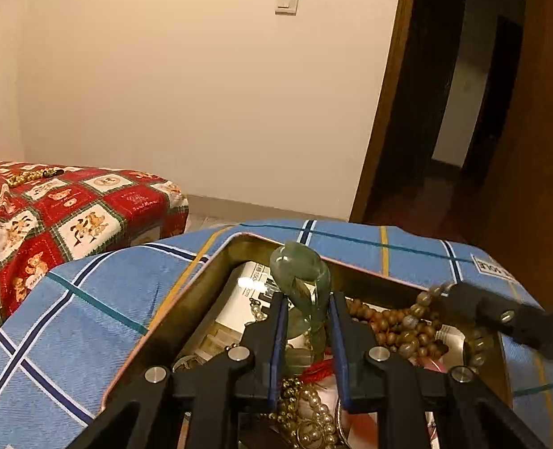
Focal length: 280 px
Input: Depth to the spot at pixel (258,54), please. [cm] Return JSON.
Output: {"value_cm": 96.4}
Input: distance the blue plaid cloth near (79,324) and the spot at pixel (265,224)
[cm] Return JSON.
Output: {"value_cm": 19.7}
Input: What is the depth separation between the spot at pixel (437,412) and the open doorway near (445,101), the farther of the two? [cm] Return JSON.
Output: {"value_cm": 209.1}
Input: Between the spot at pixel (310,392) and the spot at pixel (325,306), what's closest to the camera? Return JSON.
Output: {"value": "spot at pixel (325,306)"}
